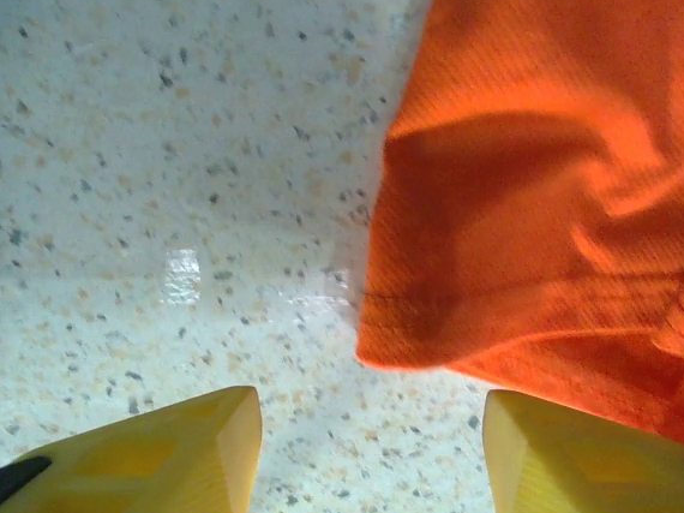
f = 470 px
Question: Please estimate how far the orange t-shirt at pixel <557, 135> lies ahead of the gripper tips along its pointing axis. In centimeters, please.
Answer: 4.4 centimeters

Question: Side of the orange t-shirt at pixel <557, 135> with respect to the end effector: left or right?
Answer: Right

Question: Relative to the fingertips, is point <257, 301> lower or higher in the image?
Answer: Higher

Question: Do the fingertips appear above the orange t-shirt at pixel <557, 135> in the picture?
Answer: No

